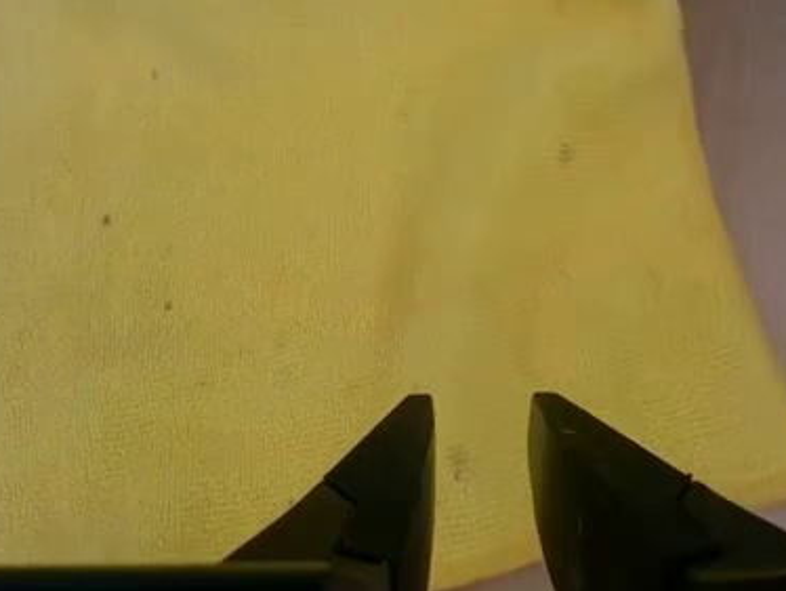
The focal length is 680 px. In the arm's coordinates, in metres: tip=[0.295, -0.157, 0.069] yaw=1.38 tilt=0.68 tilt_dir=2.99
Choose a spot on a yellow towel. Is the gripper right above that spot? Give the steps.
Yellow towel: at (190, 188)
Where the gripper would land: (460, 477)
Gap right in the picture ≈ -0.081 m
Gap up in the picture ≈ 0.086 m
Picture right, in the arm's axes = (cos(yaw), sin(yaw)) = (cos(1.38), sin(1.38)) = (0.190, 0.982)
Picture up, in the arm's axes = (-sin(yaw), cos(yaw)) = (-0.982, 0.190)
Move = gap right * picture right + gap up * picture up = -0.081 * (0.190, 0.982) + 0.086 * (-0.982, 0.190) = (-0.100, -0.063) m
Target = tip + move = (0.295, -0.157) + (-0.100, -0.063) = (0.195, -0.220) m
Distance to move = sqrt((-0.100)^2 + (-0.063)^2) = 0.118 m
Lined up (within 0.02 m)? 0.118 >= 0.02, so no
